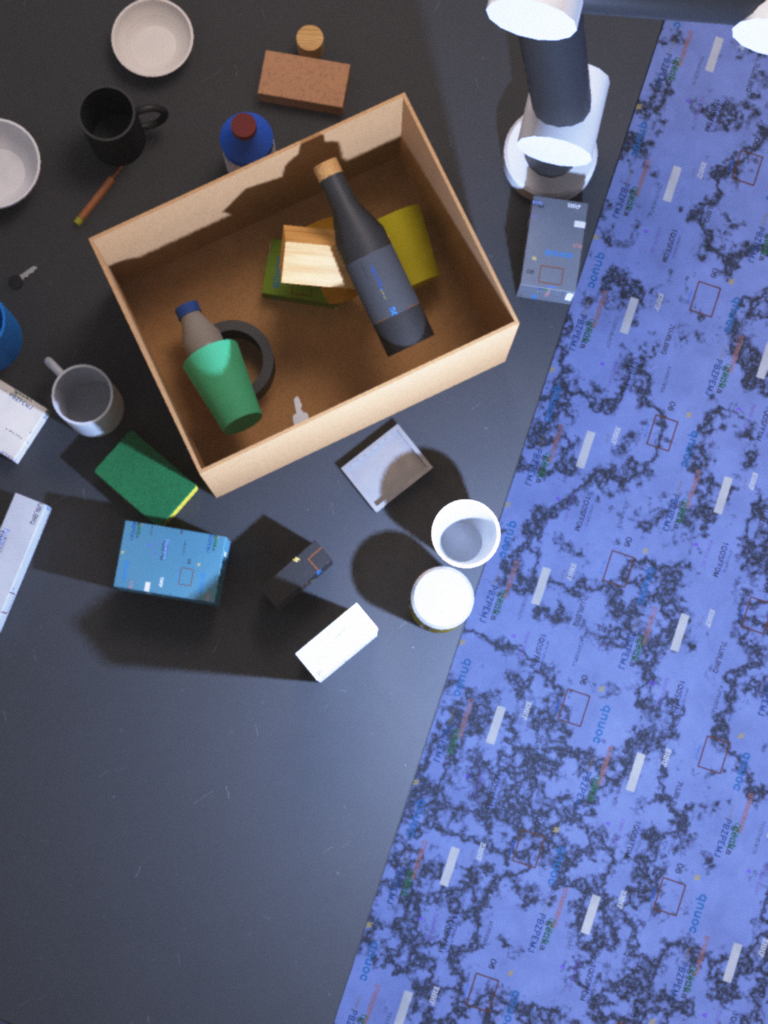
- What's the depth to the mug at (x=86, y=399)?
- 2.22m
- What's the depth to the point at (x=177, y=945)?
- 2.15m
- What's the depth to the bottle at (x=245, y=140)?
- 2.12m
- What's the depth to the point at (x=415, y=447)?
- 2.21m
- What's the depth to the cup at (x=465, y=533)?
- 2.21m
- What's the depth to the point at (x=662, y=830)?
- 2.91m
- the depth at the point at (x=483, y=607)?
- 2.95m
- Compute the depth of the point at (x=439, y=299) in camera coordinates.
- 2.24m
